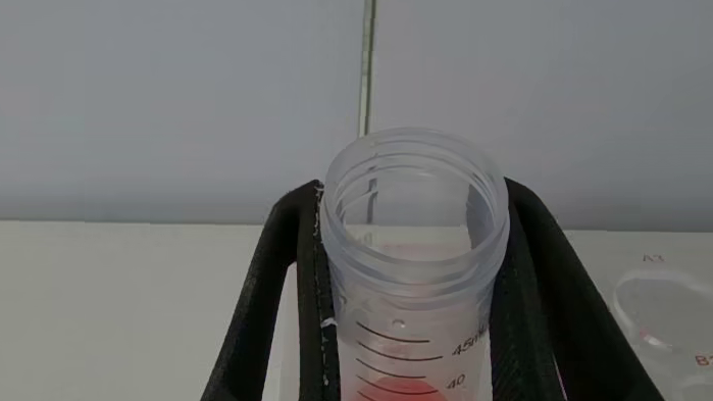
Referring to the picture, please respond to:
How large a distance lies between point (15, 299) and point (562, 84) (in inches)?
9.34

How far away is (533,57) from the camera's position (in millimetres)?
271

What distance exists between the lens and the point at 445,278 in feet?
0.354

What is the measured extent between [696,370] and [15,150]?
28.7 cm

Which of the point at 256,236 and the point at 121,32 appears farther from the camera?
the point at 256,236

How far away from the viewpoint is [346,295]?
0.374 feet

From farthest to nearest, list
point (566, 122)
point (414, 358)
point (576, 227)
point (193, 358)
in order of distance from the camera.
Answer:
point (576, 227) > point (566, 122) > point (193, 358) > point (414, 358)

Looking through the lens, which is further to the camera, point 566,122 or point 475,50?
point 566,122

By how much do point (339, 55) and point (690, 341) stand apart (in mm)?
175

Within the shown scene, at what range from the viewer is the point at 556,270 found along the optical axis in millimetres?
109

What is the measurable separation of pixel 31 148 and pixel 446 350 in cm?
23.4

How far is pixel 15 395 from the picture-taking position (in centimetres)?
22.3

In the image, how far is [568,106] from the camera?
0.285 meters

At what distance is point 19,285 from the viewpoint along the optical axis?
26.5 cm

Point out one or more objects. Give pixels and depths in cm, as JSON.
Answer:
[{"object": "open test tube", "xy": [407, 344], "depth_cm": 11.6}]

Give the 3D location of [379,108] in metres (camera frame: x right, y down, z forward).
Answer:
(0.010, -0.038, 0.281)

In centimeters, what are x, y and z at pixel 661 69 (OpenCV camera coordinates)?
(12.6, -5.3, 27.6)

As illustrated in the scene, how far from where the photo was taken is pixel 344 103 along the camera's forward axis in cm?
27.9
